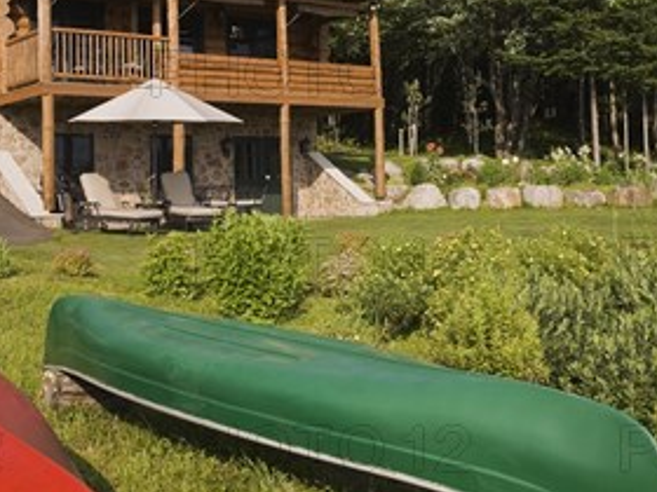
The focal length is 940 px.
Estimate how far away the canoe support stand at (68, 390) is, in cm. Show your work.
Edge pixels: (43, 399), (94, 399)
Real size ≈ 33.9 cm
Size in the image = 94 − 43 = 51 px
Distance from the camera = focal length × real size ÷ size in the image = 940 × 33.9 ÷ 51 = 624.8 cm
